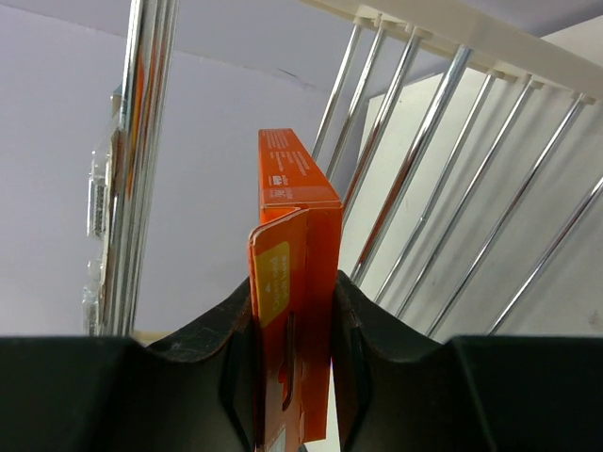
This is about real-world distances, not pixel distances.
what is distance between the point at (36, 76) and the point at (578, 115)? approximately 72.7 cm
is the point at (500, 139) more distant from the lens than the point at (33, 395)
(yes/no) yes
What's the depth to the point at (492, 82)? approximately 40.1 cm
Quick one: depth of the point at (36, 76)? approximately 58.5 cm
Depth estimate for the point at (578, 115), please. approximately 30.9 cm
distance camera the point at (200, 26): approximately 57.1 cm
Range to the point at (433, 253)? approximately 45.4 cm
